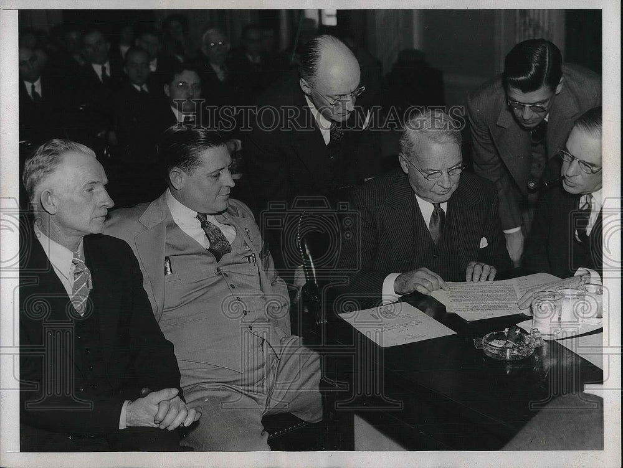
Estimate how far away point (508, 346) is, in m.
1.941
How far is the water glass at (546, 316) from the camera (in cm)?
206.8
